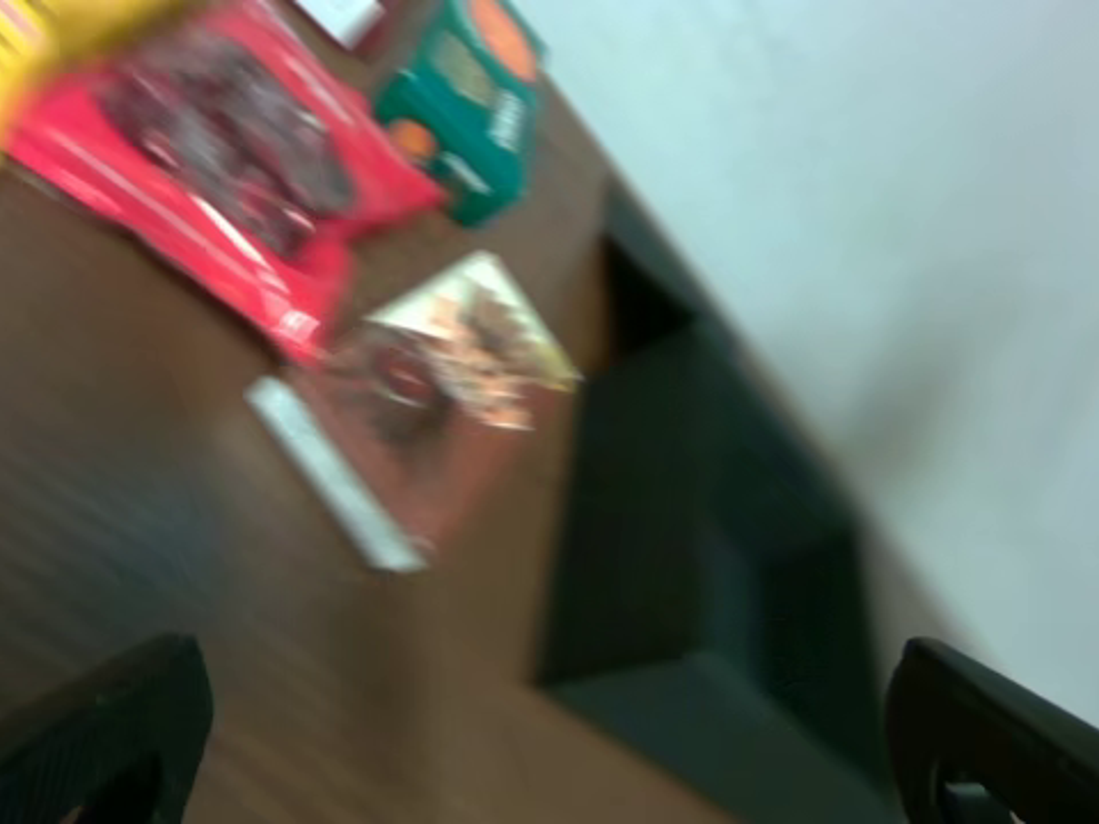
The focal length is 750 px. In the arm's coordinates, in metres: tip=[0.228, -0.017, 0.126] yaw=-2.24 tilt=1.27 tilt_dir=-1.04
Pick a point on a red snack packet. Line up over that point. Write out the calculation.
Red snack packet: pixel (202, 138)
Going straight down, the gripper lands at: (74, 797)
Error right in the picture ~ -0.041 m (measured in the arm's xy plane; from this camera angle, the point appears right of the landing spot)
Error up in the picture ~ 0.179 m
Picture right, in the arm's axes = (cos(yaw), sin(yaw)) = (cos(-2.24), sin(-2.24)) = (-0.620, -0.784)
Picture up, in the arm's axes = (-sin(yaw), cos(yaw)) = (0.784, -0.620)
Move = error right * picture right + error up * picture up = -0.041 * (-0.620, -0.784) + 0.179 * (0.784, -0.620) = (0.166, -0.079) m
New position = tip + move = (0.228, -0.017) + (0.166, -0.079) = (0.394, -0.096) m
Length of the move = sqrt(0.166**2 + (-0.079)**2) = 0.184 m
Lined up to begin with (within 0.02 m)? 0.184 >= 0.02, so no
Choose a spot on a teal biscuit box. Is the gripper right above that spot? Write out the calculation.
Teal biscuit box: pixel (456, 106)
Going straight down, the gripper lands at: (74, 797)
Error right in the picture ~ 0.045 m
Error up in the picture ~ 0.290 m
Picture right, in the arm's axes = (cos(yaw), sin(yaw)) = (cos(-2.24), sin(-2.24)) = (-0.620, -0.784)
Picture up, in the arm's axes = (-sin(yaw), cos(yaw)) = (0.784, -0.620)
Move = error right * picture right + error up * picture up = 0.045 * (-0.620, -0.784) + 0.290 * (0.784, -0.620) = (0.199, -0.215) m
New position = tip + move = (0.228, -0.017) + (0.199, -0.215) = (0.427, -0.232) m
Length of the move = sqrt(0.199**2 + (-0.215)**2) = 0.293 m
Lined up (within 0.02 m)? 0.293 >= 0.02, so no
